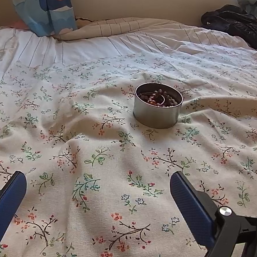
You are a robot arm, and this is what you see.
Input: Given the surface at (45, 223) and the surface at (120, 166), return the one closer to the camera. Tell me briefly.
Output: The closer one is the surface at (45, 223).
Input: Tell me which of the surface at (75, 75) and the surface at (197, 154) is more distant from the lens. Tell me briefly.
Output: The surface at (75, 75) is the farther one.
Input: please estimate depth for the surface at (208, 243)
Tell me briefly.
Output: Somewhere near 2.4 in.
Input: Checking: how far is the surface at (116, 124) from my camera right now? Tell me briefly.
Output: The depth is 12.0 in.
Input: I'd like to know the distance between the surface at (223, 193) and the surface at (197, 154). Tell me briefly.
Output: Roughly 3.4 in in a straight line.
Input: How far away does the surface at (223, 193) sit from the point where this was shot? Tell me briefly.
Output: Estimated at 7.9 in.
